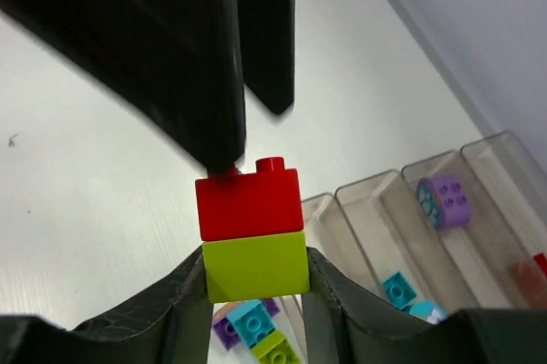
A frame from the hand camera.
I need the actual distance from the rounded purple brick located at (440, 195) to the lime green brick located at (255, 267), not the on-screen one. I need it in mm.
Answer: Around 356 millimeters
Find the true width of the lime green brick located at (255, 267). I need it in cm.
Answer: Around 1.8 centimeters
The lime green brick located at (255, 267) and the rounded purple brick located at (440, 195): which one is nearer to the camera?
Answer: The lime green brick
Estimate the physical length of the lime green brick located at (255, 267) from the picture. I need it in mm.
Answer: Around 31 millimeters
